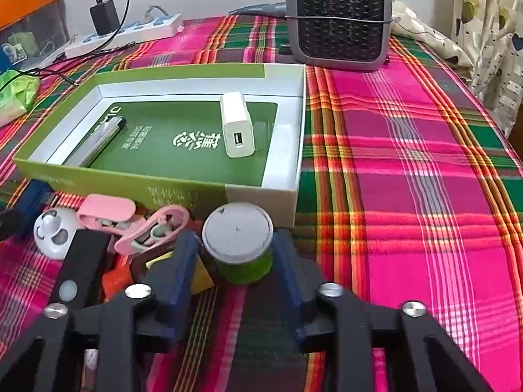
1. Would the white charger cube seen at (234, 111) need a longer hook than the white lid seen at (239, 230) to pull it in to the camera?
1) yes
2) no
1)
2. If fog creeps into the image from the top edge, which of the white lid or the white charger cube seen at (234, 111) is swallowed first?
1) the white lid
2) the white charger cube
2)
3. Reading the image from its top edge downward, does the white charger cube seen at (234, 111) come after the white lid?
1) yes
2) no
2)
